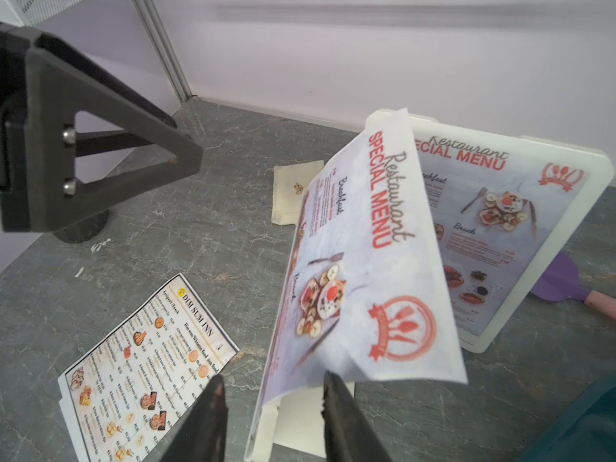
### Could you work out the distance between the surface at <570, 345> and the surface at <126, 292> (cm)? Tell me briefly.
56.9 centimeters

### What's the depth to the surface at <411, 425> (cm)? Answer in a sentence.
It's roughly 31.5 centimeters from the lens.

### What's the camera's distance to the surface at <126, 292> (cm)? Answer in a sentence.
The surface at <126, 292> sits about 43.2 centimeters away.

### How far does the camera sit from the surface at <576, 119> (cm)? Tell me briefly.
About 43.8 centimeters from the camera.

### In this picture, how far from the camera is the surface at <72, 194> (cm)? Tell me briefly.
Approximately 11.2 centimeters.

